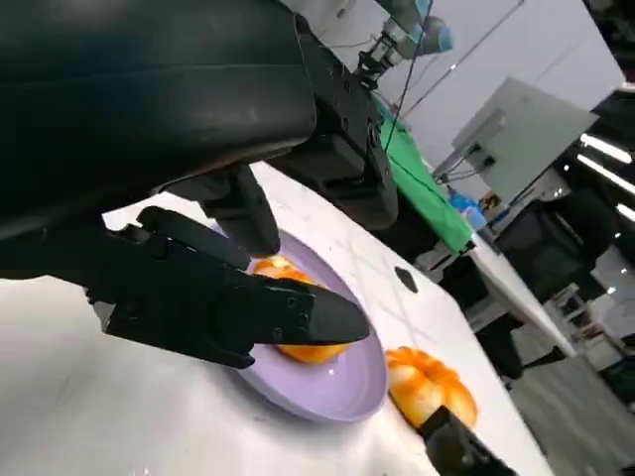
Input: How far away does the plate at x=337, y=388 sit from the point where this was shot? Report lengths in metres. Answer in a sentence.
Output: The range from the camera to the plate at x=337, y=388 is 0.33 m.
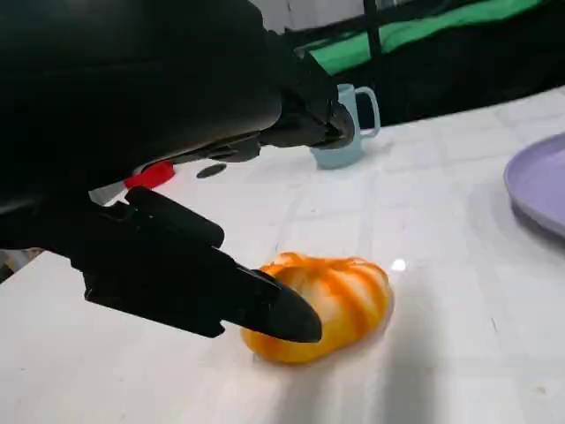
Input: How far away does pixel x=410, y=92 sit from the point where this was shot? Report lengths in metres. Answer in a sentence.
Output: The range from the camera to pixel x=410, y=92 is 0.74 m.
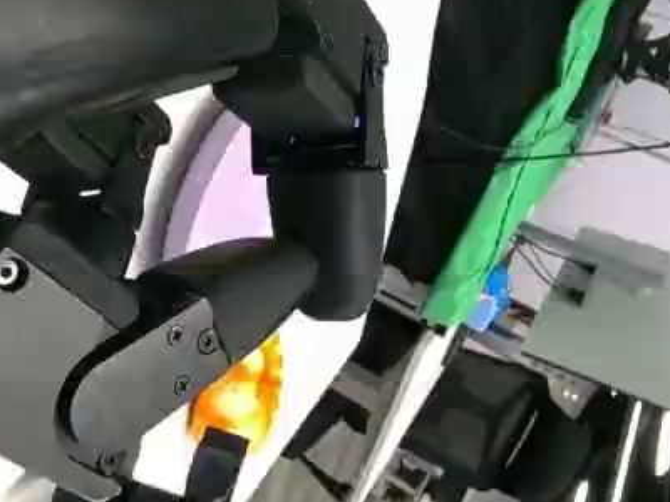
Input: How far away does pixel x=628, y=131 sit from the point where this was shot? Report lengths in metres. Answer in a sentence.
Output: The range from the camera to pixel x=628, y=131 is 2.10 m.
